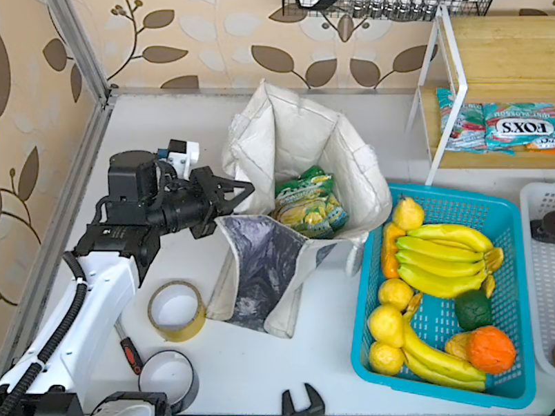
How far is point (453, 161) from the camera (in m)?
0.889
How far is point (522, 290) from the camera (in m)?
0.816
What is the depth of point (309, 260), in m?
0.815
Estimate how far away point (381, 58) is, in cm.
119.8
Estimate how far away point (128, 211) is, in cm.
63.9
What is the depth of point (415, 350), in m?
0.794
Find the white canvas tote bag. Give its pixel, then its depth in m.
(321, 190), 0.912 m
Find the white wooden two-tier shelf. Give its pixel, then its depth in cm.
(496, 91), 77.5 cm
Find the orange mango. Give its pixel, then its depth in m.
(391, 231), 0.939 m
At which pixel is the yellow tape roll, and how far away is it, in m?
(189, 333), 0.878 m
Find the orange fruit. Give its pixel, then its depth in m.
(490, 349), 0.757 m
